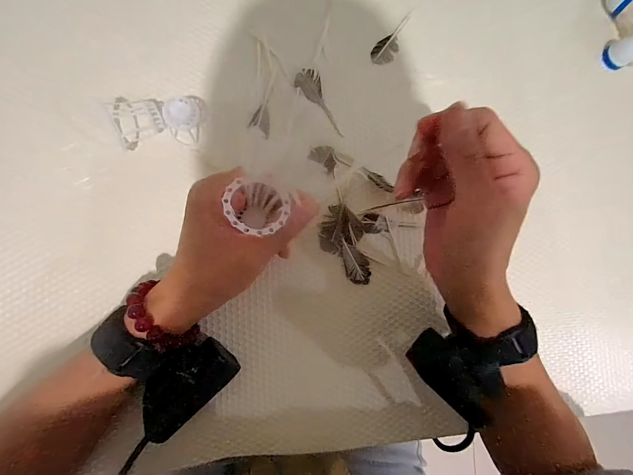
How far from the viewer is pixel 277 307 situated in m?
0.26

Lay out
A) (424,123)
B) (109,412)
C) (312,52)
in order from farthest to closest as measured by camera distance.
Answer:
(312,52)
(109,412)
(424,123)

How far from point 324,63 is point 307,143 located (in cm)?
7.9

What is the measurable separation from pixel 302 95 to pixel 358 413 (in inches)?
11.26

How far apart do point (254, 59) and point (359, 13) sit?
4.38 inches

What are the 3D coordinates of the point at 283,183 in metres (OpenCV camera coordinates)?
(-0.028, -0.047, 0.259)

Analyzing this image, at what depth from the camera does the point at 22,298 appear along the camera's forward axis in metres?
0.28

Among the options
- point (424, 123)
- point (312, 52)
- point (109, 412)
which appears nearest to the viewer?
point (424, 123)

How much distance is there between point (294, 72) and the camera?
27.0cm

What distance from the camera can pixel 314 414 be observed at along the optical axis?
0.839ft

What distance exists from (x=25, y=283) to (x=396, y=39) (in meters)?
0.42

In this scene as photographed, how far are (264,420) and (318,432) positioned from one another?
0.05m

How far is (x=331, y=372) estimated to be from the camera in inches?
10.20

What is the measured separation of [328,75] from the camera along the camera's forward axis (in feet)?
0.91

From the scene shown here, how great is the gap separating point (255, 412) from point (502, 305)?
0.21 metres

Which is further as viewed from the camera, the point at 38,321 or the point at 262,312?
the point at 38,321

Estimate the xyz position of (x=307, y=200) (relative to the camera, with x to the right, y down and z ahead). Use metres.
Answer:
(-0.008, -0.033, 0.264)

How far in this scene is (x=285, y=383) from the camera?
25.6 centimetres

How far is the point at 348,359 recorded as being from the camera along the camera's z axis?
0.858ft

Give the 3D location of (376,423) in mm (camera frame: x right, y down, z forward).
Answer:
(53, 163, 263)

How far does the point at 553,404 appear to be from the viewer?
0.22 meters

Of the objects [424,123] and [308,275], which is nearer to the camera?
[424,123]
